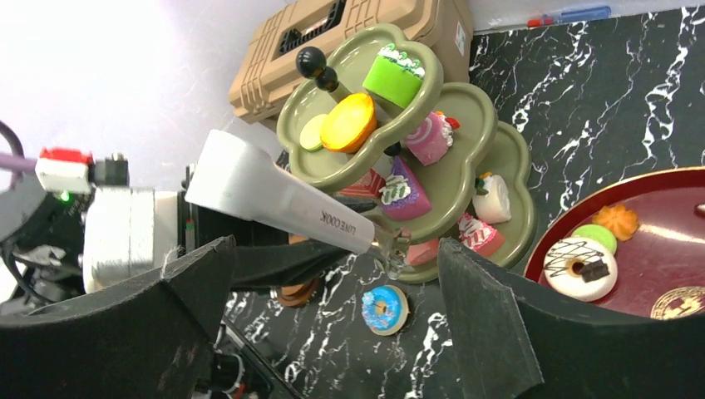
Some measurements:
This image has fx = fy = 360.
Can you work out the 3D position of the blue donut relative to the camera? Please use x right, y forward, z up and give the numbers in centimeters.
(4.2, 51.4, -14.2)
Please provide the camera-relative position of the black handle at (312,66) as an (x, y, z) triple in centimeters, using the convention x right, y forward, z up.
(-3.8, 33.2, 12.6)
